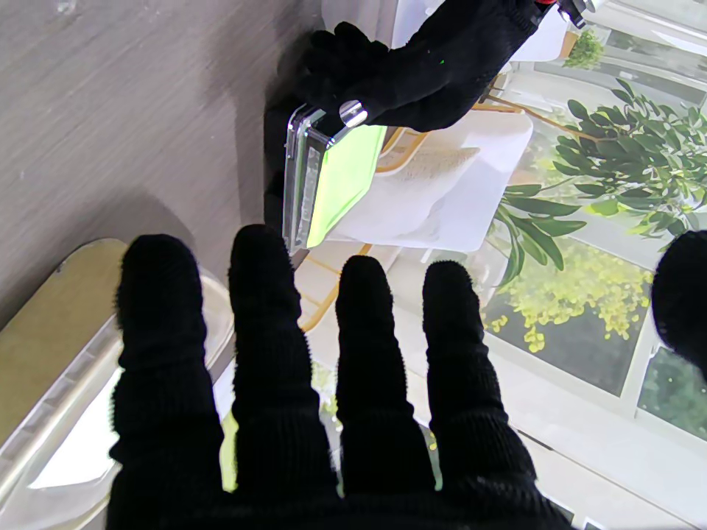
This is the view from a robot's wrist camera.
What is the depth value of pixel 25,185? about 0.174 m
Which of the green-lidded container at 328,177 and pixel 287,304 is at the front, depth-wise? pixel 287,304
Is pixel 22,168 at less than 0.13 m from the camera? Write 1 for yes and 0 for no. 0
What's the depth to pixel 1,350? about 0.195 m
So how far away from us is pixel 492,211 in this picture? about 0.564 m
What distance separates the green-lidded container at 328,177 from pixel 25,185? about 0.210 m
